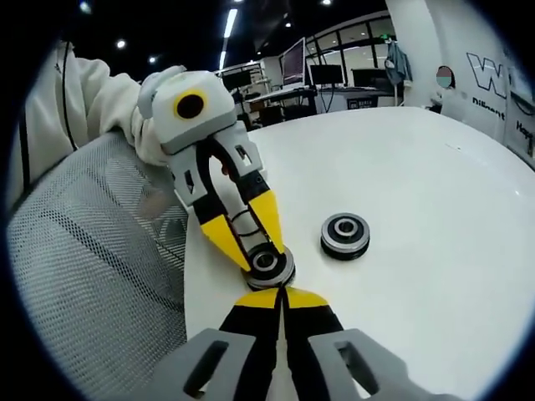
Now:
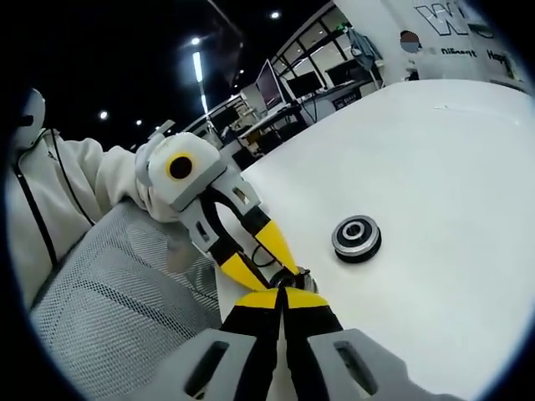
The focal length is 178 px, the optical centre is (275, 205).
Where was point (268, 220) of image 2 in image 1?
[267, 188]
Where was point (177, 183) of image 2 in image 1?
[180, 122]
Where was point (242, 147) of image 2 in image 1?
[244, 112]
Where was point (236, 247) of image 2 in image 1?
[221, 208]
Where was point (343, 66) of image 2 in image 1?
[370, 72]
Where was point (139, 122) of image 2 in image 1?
[152, 59]
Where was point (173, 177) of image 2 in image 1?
[178, 114]
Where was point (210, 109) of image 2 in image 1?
[225, 67]
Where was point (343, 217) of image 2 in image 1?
[338, 211]
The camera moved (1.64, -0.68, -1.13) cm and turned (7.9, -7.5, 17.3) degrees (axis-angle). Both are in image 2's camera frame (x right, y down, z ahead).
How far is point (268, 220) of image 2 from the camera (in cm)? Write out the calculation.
Same point in image 1: (267, 188)
Lens distortion: small
With the camera's turn undone = (267, 188) rotated by (-7.9, 7.5, -17.3) degrees = (289, 212)
Shift in x = 289 − 268 = 21 px
Pixels from centre = 289 − 275 = 14 px
Depth = (focal length × move right − pixels from centre × move ahead) ÷ shift = (178 × 1.64 − 14 × (-1.13)) ÷ 21 = (291.92 − (-15.82)) ÷ 21 = 307.74 ÷ 21 = 14.7 cm
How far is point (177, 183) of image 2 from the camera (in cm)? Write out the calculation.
Same point in image 1: (180, 122)
Lens distortion: too large to triangulate
Depth ≈ 15.1 cm
